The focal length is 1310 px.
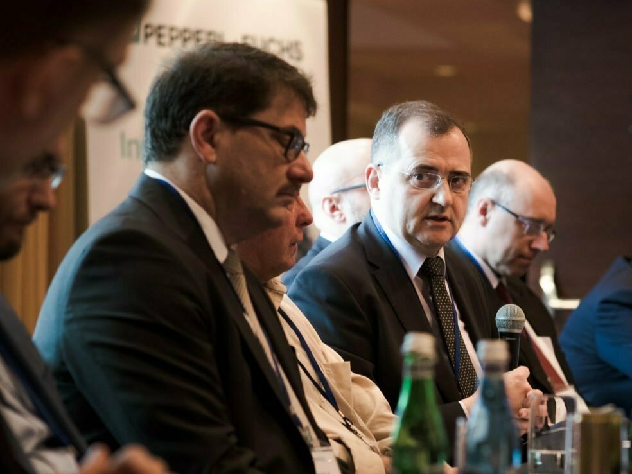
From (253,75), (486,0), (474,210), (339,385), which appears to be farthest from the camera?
(486,0)

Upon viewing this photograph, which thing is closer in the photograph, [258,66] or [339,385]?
[258,66]

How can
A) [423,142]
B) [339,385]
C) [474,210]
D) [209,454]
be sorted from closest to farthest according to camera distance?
[209,454] < [339,385] < [423,142] < [474,210]

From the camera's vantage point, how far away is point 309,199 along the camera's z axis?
4.19 meters

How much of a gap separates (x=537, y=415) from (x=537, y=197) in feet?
8.22

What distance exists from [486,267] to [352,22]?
497 centimetres

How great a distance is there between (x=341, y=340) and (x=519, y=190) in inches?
72.6

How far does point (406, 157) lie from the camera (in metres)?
3.44

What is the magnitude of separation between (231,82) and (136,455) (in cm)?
107

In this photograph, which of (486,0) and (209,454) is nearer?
(209,454)

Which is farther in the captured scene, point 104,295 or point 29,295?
point 29,295

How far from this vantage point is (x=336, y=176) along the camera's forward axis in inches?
154

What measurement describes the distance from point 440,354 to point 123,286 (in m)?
1.47

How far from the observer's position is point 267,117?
86.2 inches

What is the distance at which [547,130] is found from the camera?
6117 mm

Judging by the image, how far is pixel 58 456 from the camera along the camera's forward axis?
1.61 metres

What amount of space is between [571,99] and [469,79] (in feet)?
16.0

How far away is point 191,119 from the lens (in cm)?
219

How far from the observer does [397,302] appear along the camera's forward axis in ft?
10.3

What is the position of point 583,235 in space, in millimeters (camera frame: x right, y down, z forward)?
(1250, -8, 6057)

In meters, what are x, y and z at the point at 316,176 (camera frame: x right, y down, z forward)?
(0.00, -0.18, 3.99)

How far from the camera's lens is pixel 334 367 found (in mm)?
2691

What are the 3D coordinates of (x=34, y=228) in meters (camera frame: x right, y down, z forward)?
(-1.00, -0.03, 4.75)
